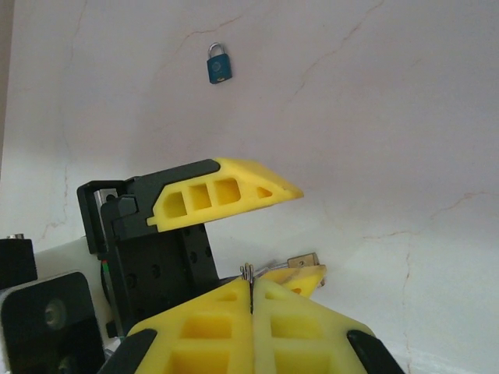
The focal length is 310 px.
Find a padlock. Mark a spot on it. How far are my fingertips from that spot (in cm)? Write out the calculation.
Where the fingertips would meet: at (252, 296), depth ≈ 9.4 cm
Padlock: at (218, 64), depth ≈ 32.0 cm
Ahead = object depth − fingertip depth = 32.0 − 9.4 = 22.6 cm
Right of the fingertips ≈ -3.2 cm
Down from the fingertips ≈ -16.2 cm
Total distance = √(ahead² + right² + down²) = √(22.6² + (-3.2)² + (-16.2)²) = 28.0 cm
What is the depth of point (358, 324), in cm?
6.6
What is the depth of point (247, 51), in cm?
31.6
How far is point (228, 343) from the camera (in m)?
0.060
